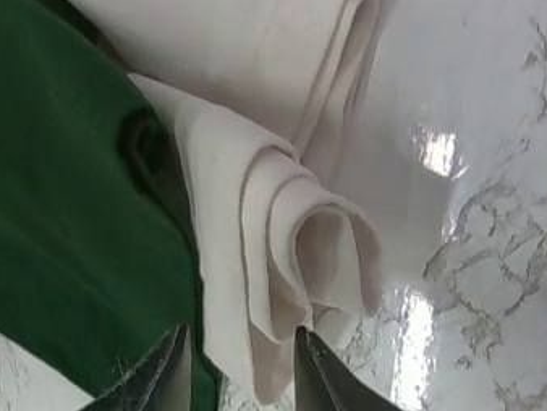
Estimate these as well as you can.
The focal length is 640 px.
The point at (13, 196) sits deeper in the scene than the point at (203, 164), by 7 cm.
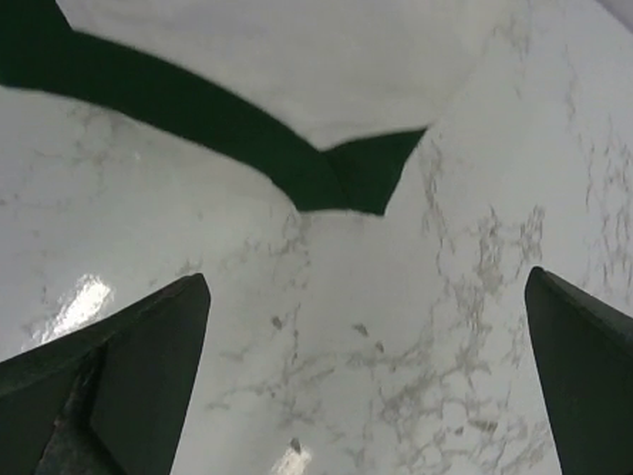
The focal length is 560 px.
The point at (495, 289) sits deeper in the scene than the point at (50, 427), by 36 cm.
